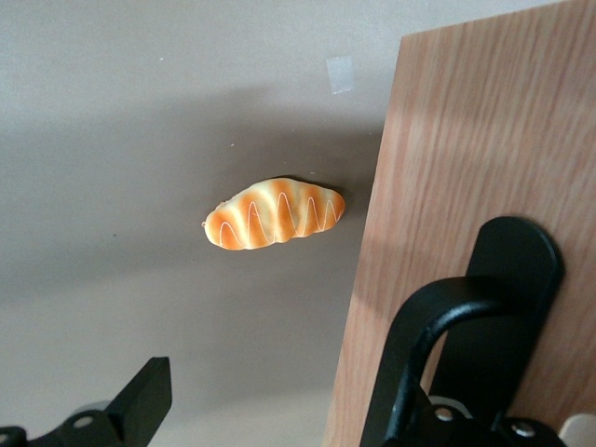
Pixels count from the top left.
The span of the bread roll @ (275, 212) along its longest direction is 0.133 metres.
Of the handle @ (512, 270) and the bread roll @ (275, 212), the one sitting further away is the bread roll.
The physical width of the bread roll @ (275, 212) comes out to 0.060 metres.
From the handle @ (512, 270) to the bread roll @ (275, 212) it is 0.231 metres.
